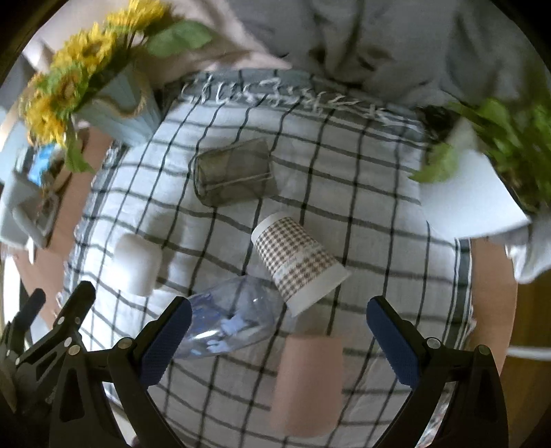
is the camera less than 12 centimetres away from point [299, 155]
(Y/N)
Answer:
N
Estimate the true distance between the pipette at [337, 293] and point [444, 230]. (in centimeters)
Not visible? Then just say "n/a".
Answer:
n/a
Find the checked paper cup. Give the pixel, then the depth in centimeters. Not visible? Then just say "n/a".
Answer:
[297, 260], 18.7 centimetres
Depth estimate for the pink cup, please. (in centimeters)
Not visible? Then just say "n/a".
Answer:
16.3 centimetres
